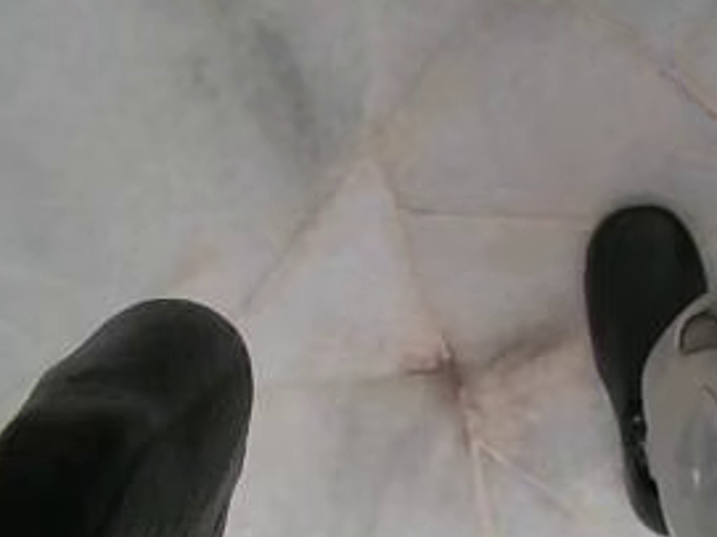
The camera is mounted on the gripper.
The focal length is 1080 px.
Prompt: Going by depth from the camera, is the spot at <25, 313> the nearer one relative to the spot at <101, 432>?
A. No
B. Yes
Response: A

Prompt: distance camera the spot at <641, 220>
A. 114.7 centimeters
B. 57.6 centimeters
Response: B

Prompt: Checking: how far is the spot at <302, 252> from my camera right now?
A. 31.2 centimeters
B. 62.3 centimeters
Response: B

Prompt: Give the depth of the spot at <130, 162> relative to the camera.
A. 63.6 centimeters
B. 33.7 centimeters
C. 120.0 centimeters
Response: A

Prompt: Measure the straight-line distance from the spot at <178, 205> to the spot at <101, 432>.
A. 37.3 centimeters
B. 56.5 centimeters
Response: B

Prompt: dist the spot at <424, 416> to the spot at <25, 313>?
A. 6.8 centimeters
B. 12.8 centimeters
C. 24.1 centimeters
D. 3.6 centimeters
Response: C

